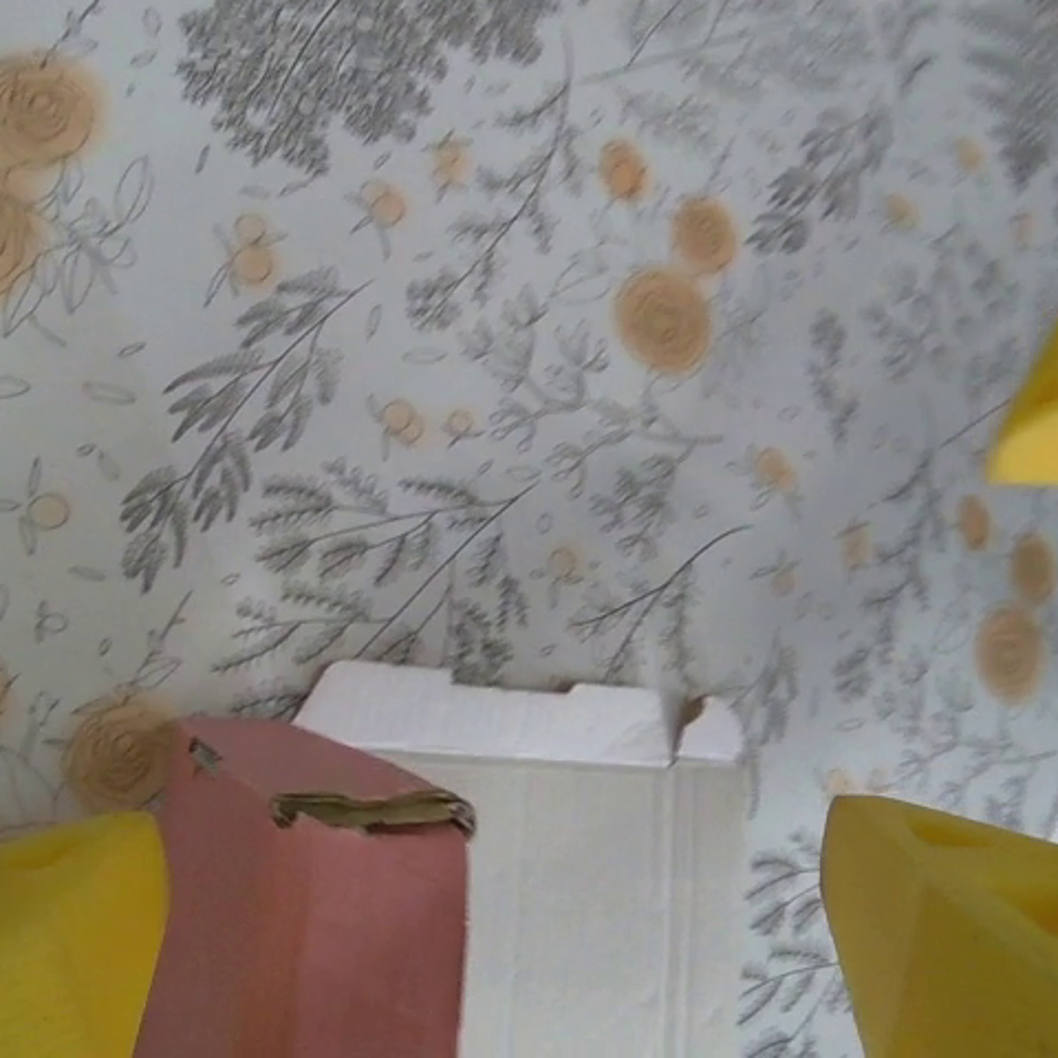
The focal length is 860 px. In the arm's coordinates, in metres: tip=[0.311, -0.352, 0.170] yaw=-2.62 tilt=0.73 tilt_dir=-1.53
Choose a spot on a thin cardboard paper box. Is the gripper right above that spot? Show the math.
Thin cardboard paper box: pixel (609, 843)
Going straight down, the gripper lands at: (427, 818)
Error right in the image ~ 0.104 m
Error up in the image ~ -0.031 m
Image right, in the arm's axes = (cos(yaw), sin(yaw)) = (cos(-2.62), sin(-2.62)) = (-0.867, -0.498)
Image up, in the arm's axes = (-sin(yaw), cos(yaw)) = (0.498, -0.867)
Move = error right * image right + error up * image up = 0.104 * (-0.867, -0.498) + (-0.031) * (0.498, -0.867) = (-0.106, -0.025) m
New position = tip + move = (0.311, -0.352) + (-0.106, -0.025) = (0.205, -0.377) m
Distance to move = sqrt((-0.106)**2 + (-0.025)**2) = 0.109 m
Lined up (within 0.02 m)? 0.109 >= 0.02, so no
